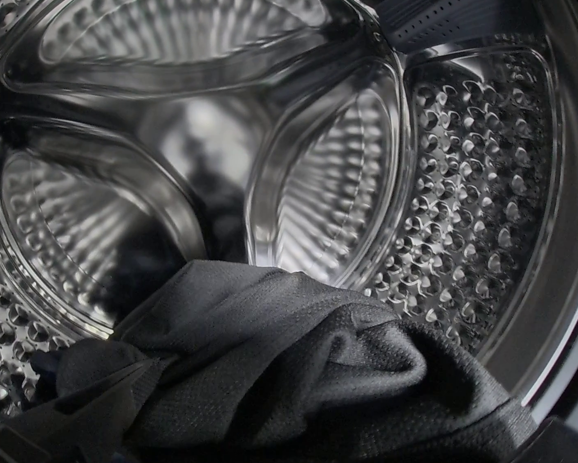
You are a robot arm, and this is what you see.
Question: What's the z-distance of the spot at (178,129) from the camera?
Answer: about 0.145m

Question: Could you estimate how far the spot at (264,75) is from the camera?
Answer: about 0.156m

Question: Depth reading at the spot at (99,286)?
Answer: about 0.168m

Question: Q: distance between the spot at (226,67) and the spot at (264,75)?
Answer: about 0.031m

